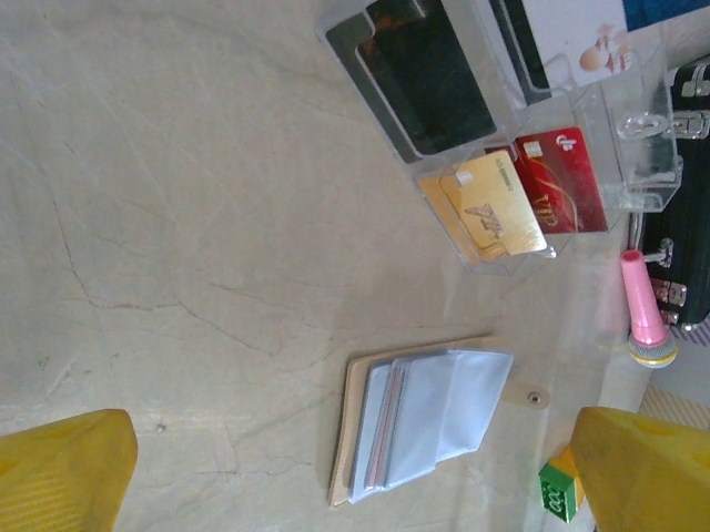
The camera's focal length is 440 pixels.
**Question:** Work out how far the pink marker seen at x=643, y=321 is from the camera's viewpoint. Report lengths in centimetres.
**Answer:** 51.5

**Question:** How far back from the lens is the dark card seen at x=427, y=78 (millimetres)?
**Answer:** 209

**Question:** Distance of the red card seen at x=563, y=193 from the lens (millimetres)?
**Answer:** 264

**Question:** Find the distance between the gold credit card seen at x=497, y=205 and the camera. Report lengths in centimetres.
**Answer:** 26.4

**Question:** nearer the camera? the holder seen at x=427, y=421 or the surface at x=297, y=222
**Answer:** surface at x=297, y=222

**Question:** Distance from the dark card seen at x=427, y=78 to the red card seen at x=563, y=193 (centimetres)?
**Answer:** 11.7

